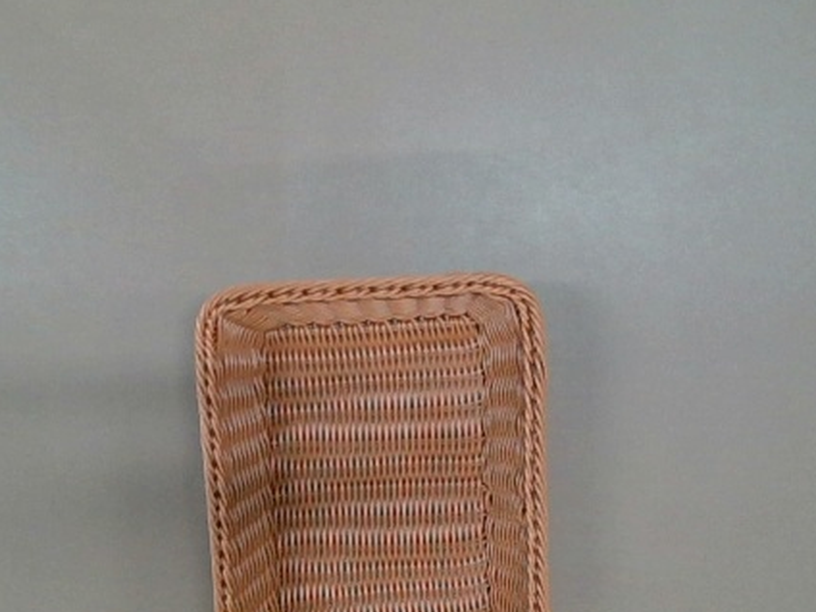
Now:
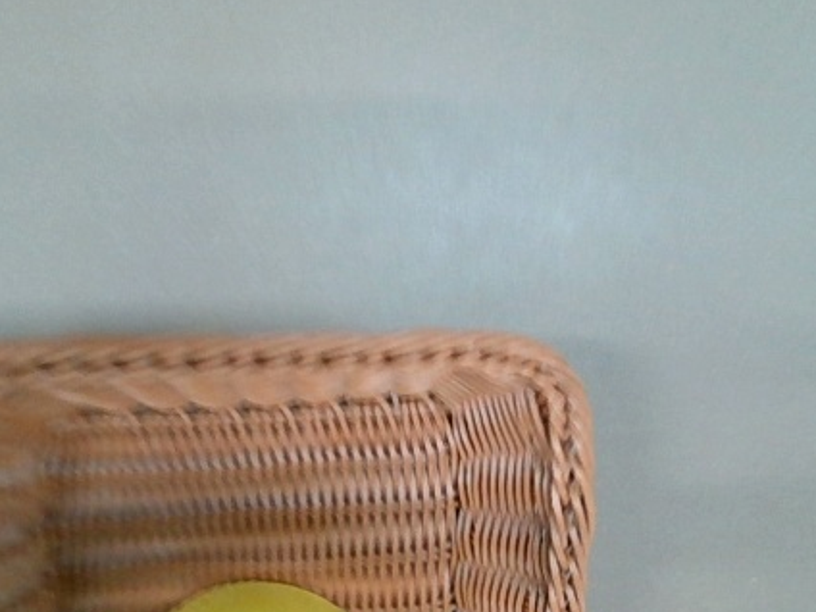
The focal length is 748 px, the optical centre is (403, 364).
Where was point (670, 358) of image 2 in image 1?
[609, 293]
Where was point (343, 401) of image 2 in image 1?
[418, 318]
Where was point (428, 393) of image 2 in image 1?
[464, 313]
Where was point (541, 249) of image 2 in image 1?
[528, 232]
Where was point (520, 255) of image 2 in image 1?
[516, 235]
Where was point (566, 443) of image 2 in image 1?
[530, 331]
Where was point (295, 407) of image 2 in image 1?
[392, 321]
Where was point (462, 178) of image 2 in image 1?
[482, 194]
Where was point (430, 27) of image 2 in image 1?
[461, 113]
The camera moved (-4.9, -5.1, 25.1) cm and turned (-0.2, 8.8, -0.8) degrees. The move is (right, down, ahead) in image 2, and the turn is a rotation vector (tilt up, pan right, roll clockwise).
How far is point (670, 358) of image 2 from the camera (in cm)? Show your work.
In image 1: (609, 293)
Lens distortion: small
With the camera's turn undone = (609, 293) rotated by (0.2, -8.8, 0.8) degrees = (491, 295)
Shift in x = 491 - 670 = -179 px
Pixels from centre = 491 - 403 = 88 px
Depth = (focal length · move right - pixels from centre · move ahead) / shift = (748 · (-4.9) - 88 · 25.1) / (-179) = (-3665.2 - 2208.8) / (-179) = -5874 / (-179) = 32.8 cm
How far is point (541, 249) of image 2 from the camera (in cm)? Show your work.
In image 1: (528, 232)
Lens distortion: small
With the camera's turn undone = (528, 232) rotated by (0.2, -8.8, 0.8) degrees = (414, 232)
Shift in x = 414 - 541 = -127 px
Pixels from centre = 414 - 403 = 11 px
Depth = (focal length · move right - pixels from centre · move ahead) / shift = (748 · (-4.9) - 11 · 25.1) / (-127) = (-3665.2 - 276.1) / (-127) = -3941.3 / (-127) = 31.0 cm
